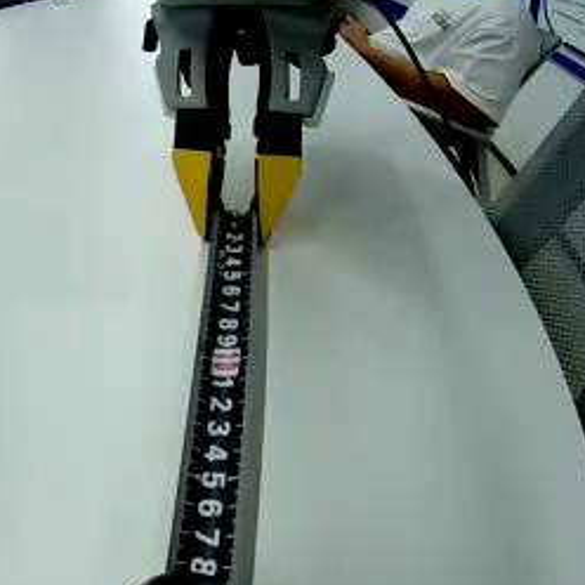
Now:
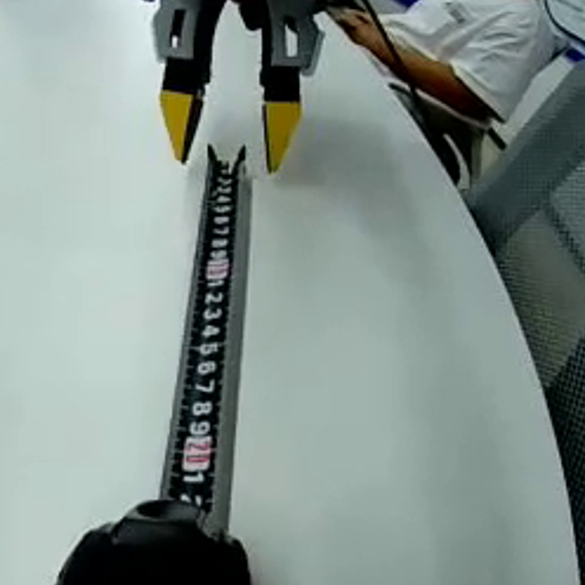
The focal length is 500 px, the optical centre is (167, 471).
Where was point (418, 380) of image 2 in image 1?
[452, 413]
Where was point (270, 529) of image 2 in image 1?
out of view
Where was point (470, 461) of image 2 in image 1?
[509, 502]
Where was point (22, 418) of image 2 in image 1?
[14, 458]
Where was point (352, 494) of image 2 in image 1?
[384, 544]
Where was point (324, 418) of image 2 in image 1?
[352, 458]
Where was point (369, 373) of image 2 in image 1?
[399, 407]
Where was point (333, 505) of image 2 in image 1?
[364, 558]
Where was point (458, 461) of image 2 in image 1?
[497, 502]
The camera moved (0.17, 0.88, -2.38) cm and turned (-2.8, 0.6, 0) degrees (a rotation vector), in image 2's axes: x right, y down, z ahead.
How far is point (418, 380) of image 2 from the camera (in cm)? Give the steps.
In image 1: (452, 413)
Lens distortion: too large to triangulate
Depth by eye ≈ 21.1 cm
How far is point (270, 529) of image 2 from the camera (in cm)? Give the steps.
In image 1: out of view, so can't triangulate
Depth by eye ≈ 18.9 cm
